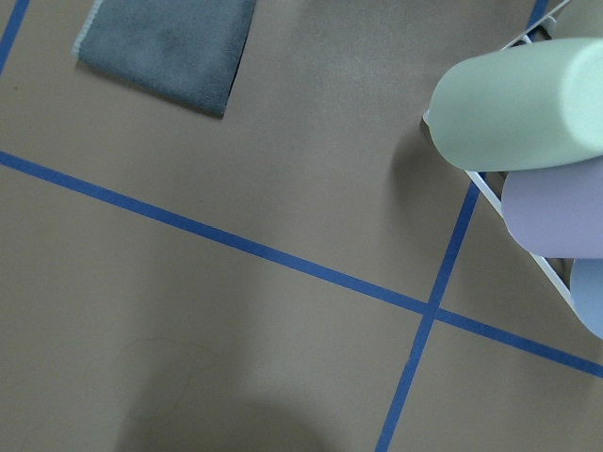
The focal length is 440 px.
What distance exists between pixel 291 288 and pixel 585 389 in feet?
0.850

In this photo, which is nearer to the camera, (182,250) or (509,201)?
(509,201)

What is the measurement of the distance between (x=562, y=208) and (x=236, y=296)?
23.7cm

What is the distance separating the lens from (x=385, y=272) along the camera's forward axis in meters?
0.356

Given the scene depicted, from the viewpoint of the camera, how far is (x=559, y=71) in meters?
0.201

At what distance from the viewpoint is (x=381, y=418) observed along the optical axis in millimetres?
355

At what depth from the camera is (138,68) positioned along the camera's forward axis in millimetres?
341

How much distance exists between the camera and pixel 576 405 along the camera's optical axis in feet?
1.184

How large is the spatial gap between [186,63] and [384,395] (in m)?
0.311

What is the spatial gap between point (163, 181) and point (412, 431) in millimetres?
287

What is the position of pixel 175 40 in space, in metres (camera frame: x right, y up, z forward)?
(-0.100, 0.144, 0.342)

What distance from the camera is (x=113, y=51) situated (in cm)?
33.8

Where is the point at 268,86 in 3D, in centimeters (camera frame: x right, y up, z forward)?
(-2.7, 11.3, 35.4)

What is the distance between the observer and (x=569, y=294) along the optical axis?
353 mm

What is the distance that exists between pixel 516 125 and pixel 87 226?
0.314 meters

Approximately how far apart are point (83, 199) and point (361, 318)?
0.800ft

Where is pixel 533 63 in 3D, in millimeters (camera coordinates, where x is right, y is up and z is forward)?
(115, 80, 216)

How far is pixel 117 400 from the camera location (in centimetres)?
34.9

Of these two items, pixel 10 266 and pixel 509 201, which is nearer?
pixel 509 201

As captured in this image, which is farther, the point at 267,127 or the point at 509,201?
the point at 267,127

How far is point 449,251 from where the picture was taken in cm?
35.8
